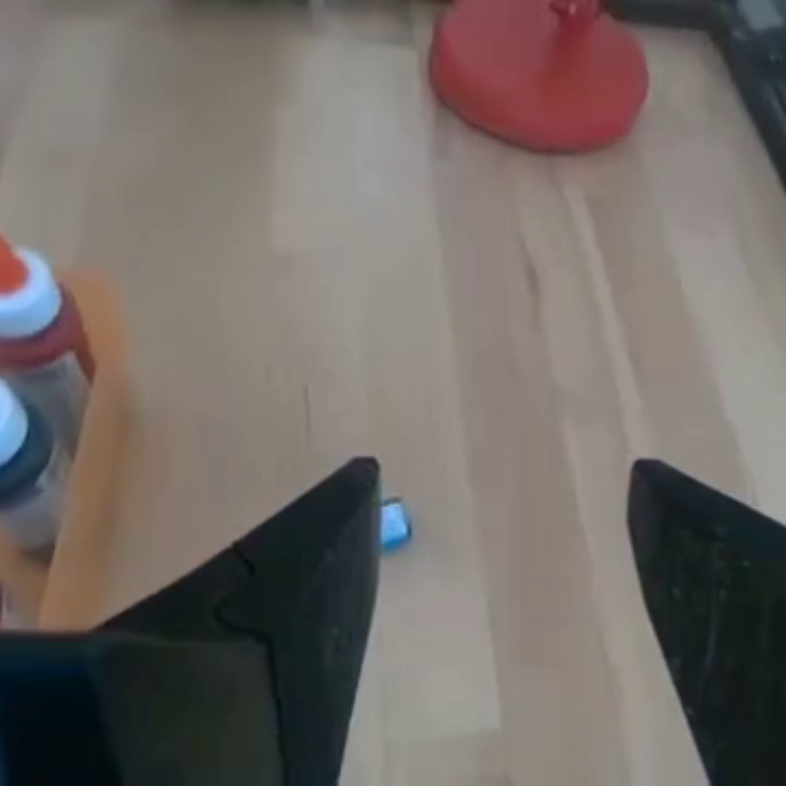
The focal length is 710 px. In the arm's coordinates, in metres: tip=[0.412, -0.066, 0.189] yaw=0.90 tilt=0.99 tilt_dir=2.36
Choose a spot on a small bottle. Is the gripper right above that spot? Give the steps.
Small bottle: pixel (22, 306)
Spot straight below the gripper: (378, 737)
Offset right in the image ≈ -0.131 m
Offset up in the image ≈ 0.105 m
Image right, in the arm's axes = (cos(yaw), sin(yaw)) = (cos(0.90), sin(0.90)) = (0.622, 0.783)
Image up, in the arm's axes = (-sin(yaw), cos(yaw)) = (-0.783, 0.622)
Move = offset right × image right + offset up × image up = -0.131 × (0.622, 0.783) + 0.105 × (-0.783, 0.622) = (-0.164, -0.037) m
New position = tip + move = (0.412, -0.066) + (-0.164, -0.037) = (0.248, -0.103) m
Distance to move = √((-0.164)² + (-0.037)²) = 0.168 m
Lined up (within 0.02 m)? 0.168 ≥ 0.02, so no
